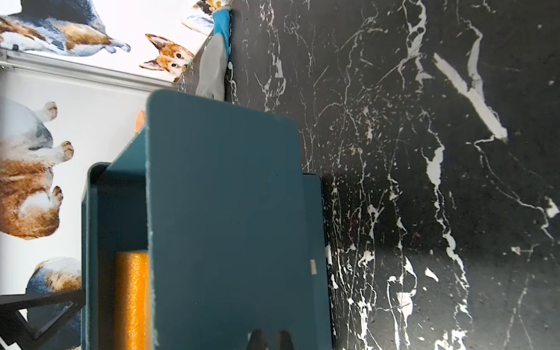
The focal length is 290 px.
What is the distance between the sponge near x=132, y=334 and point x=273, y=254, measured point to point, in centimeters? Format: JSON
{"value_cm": 12.8}

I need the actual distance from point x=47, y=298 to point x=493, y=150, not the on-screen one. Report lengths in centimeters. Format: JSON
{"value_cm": 40.4}

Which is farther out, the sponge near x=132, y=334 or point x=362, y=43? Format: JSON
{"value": "point x=362, y=43"}

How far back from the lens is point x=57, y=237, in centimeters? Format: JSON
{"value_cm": 67.8}

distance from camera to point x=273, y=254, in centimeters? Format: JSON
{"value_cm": 10.6}

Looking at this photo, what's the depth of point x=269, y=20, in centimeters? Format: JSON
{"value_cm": 42.9}

